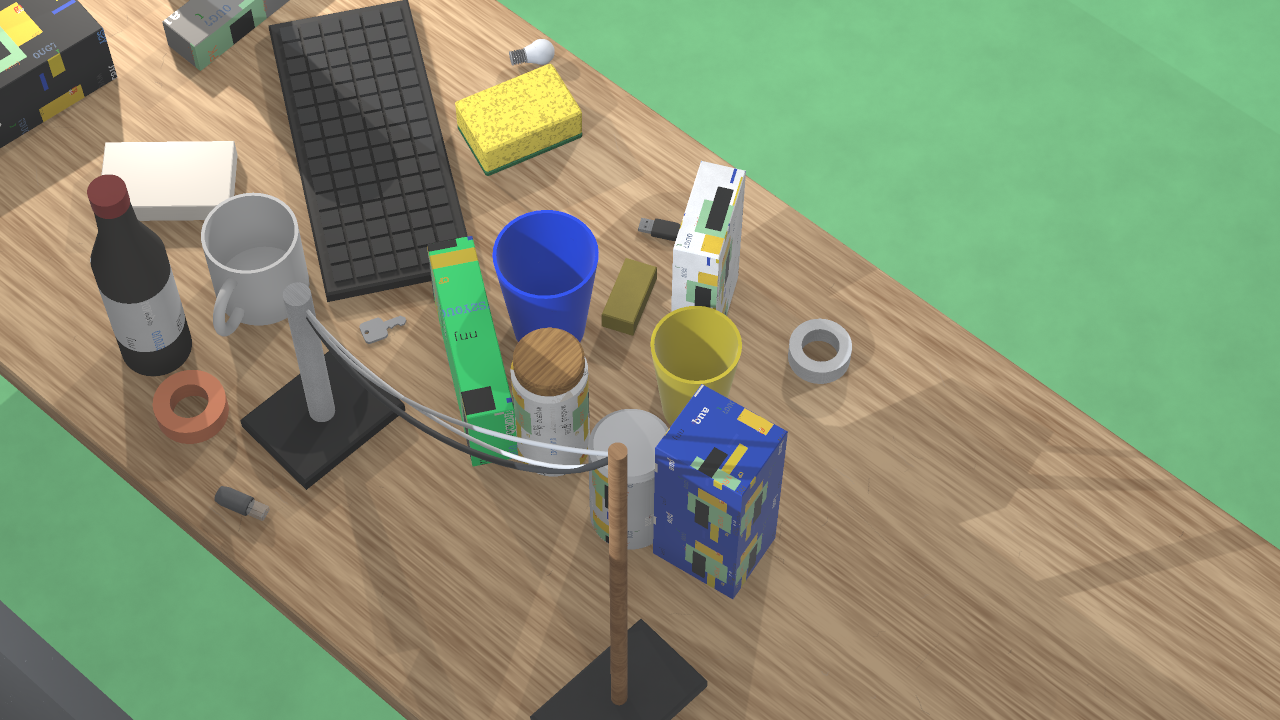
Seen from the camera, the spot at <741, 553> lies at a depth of 188 centimeters.
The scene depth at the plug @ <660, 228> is 211 centimeters.
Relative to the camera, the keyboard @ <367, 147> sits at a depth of 215 centimeters.
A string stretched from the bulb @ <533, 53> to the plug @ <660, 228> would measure 22 centimeters.
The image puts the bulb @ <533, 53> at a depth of 220 centimeters.
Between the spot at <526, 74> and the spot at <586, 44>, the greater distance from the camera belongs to the spot at <586, 44>.
